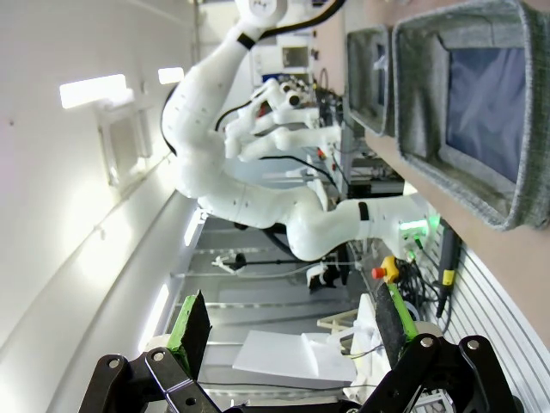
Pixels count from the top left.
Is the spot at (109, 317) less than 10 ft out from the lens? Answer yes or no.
Yes.
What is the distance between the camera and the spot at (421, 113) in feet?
1.5
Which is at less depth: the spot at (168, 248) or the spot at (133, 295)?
spot at (133, 295)
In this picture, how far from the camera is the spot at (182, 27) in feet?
14.7
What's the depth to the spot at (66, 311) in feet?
5.7
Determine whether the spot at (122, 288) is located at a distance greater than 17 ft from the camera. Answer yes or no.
No.
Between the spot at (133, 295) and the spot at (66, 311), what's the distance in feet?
3.3
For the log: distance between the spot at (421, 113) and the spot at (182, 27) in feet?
17.5
